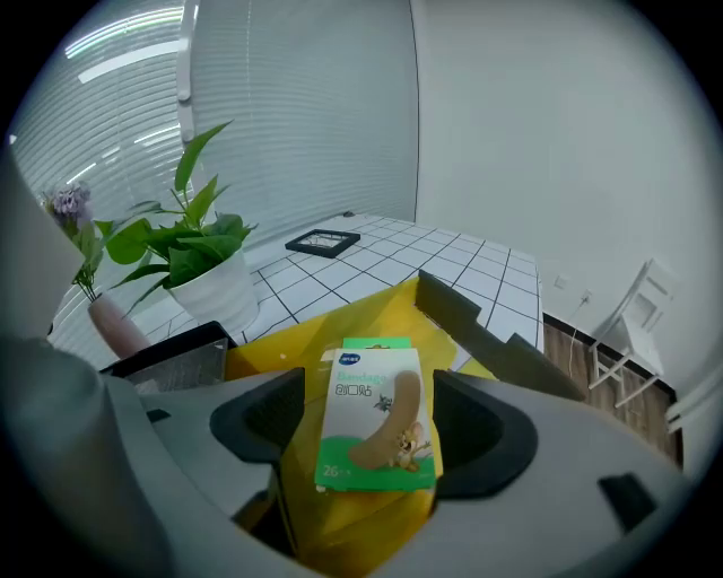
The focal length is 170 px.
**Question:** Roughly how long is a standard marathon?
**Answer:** About 42.2 kilometres

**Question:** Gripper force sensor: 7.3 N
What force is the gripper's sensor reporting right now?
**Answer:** The gripper's force sensor reads 7.3 N.

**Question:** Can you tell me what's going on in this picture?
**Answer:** A gripper with two black fingertips is at a small box of bandages above a yellow container, with a white tiled tabletop, potted plant and window blinds behind it.

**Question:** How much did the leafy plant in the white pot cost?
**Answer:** I can't tell the plant's price from a photo.

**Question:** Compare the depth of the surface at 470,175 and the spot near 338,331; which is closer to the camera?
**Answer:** The spot near 338,331.

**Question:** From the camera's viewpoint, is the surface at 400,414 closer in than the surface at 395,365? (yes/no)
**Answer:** Yes.

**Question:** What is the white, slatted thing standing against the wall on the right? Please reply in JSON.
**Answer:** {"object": "folding chair"}

